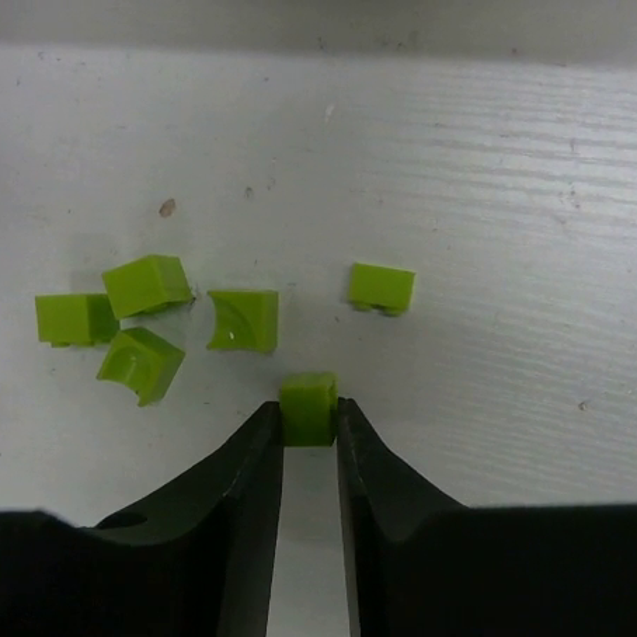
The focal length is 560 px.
[request] Toward which side of the image, left or right, must the bright green brick @ <141, 361> move to be horizontally centred?
[reply] Right
[request] Will moving the gripper forward by 5.3 cm undershoot the short green brick @ <150, 284> at the fingertips?
[reply] No
[request] Is the short green brick @ <150, 284> currently positioned left of the claw?
[reply] Yes
